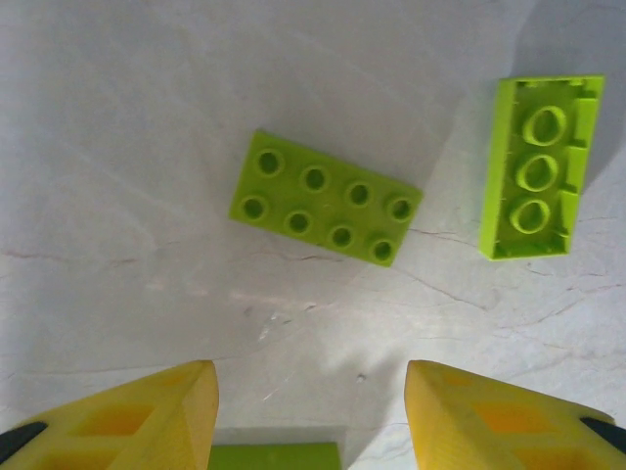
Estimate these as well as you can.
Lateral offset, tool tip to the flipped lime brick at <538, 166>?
0.082 m to the right
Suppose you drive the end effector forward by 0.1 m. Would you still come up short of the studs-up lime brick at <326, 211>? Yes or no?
no
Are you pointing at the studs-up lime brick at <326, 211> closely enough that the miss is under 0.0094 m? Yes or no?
no
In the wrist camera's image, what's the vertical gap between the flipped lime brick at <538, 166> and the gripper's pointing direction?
0.035 m up
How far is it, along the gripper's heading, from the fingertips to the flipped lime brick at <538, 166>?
0.065 m
